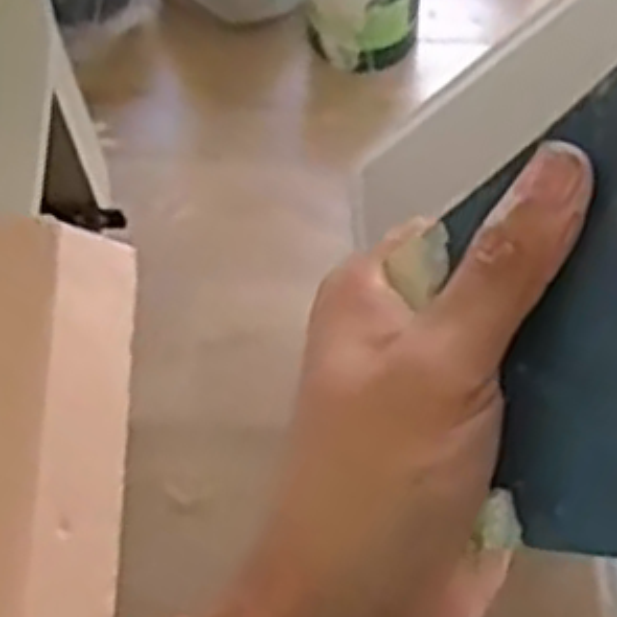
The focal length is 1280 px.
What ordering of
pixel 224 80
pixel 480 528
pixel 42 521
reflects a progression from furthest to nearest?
pixel 224 80
pixel 42 521
pixel 480 528

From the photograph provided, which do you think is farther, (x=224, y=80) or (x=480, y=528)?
(x=224, y=80)

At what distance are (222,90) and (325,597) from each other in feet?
5.371

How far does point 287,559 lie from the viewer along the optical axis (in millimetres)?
301

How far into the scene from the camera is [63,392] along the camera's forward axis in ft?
3.758

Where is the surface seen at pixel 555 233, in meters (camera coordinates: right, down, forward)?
(0.061, -0.018, 0.314)

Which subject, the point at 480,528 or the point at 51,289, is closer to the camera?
the point at 480,528

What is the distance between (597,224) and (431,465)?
0.074m

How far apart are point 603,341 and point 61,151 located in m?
1.194

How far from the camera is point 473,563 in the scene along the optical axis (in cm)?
32.1

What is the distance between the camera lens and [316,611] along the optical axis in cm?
30.2

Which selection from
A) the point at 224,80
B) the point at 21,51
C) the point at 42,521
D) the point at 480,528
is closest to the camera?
the point at 480,528

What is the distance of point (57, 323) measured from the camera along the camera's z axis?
1.165m

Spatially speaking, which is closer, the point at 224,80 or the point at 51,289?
the point at 51,289

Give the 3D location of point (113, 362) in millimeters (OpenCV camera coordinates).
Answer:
(-179, 51, 1188)

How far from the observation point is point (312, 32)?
187.2 cm

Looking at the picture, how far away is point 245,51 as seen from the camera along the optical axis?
1.881 m

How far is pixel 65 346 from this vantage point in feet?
3.813

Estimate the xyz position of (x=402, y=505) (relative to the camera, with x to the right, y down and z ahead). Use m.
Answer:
(0.022, 0.047, 0.300)

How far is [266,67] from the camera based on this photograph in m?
1.884

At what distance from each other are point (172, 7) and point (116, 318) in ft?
2.686

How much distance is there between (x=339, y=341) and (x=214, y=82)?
62.70 inches

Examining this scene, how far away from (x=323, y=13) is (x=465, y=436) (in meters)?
1.575
